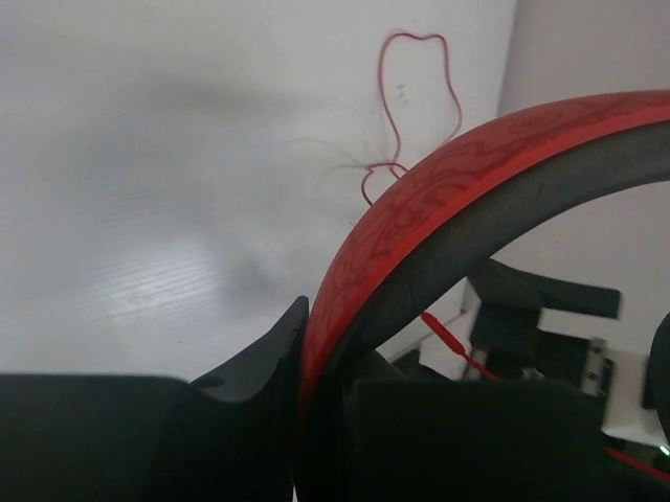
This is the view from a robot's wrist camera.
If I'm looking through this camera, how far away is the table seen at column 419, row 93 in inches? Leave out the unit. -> 21.1
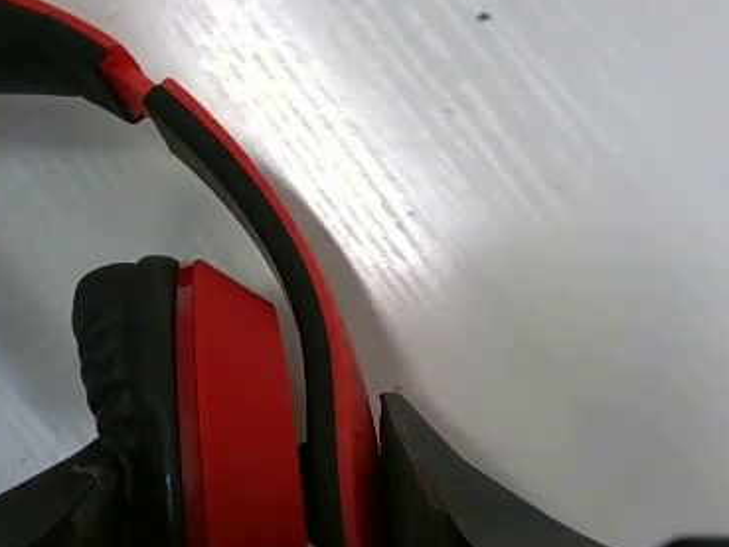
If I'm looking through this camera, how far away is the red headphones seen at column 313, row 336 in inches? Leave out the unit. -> 5.4
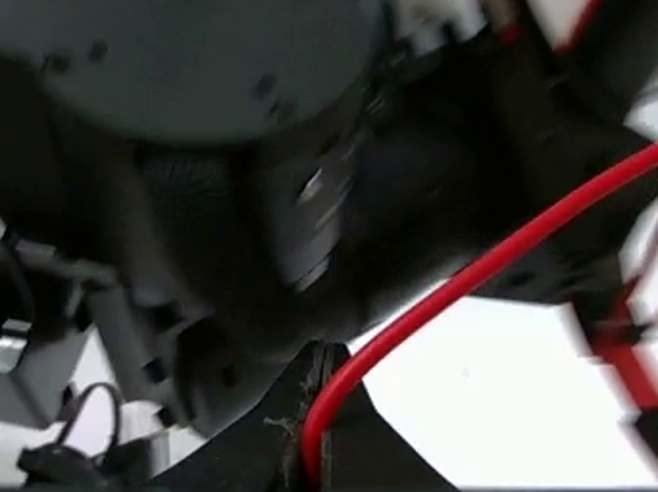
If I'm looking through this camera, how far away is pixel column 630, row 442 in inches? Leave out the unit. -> 18.5
